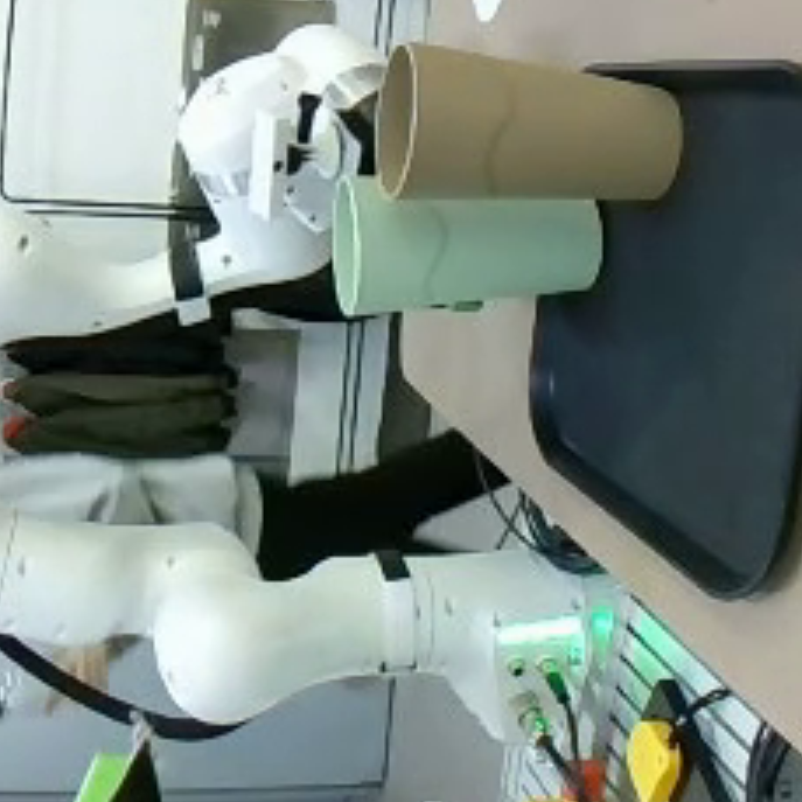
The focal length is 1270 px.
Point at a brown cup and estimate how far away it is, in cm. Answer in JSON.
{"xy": [467, 120], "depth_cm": 63.6}
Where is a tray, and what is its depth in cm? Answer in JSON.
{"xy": [670, 372], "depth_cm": 70.3}
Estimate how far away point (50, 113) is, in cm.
410.9
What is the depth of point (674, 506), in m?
0.694
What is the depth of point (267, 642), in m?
1.055
